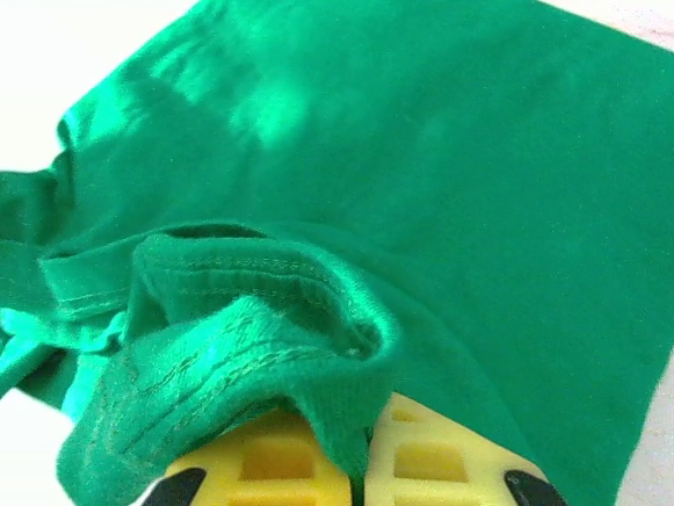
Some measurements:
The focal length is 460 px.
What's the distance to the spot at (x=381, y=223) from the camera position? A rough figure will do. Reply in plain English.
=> The image puts the spot at (x=381, y=223) at a depth of 18cm.
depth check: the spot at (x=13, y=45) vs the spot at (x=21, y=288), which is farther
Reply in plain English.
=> Of the spot at (x=13, y=45) and the spot at (x=21, y=288), the one sitting further away is the spot at (x=13, y=45).
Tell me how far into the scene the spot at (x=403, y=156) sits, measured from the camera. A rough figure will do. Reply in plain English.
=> In camera coordinates, the spot at (x=403, y=156) has a depth of 19cm.
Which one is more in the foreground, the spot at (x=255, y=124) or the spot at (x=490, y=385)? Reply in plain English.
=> Comparing how far the spot at (x=255, y=124) and the spot at (x=490, y=385) are from the camera, the nearer is the spot at (x=490, y=385).
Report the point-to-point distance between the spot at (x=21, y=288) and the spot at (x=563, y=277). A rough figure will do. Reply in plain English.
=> In the real scene, the spot at (x=21, y=288) and the spot at (x=563, y=277) are separated by 20cm, point to point.
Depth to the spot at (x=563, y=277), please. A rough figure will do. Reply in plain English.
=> The spot at (x=563, y=277) has a depth from the camera of 17cm.
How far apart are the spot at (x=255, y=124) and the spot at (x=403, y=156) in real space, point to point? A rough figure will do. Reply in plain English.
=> The spot at (x=403, y=156) lies at a distance from the spot at (x=255, y=124) of about 7cm.
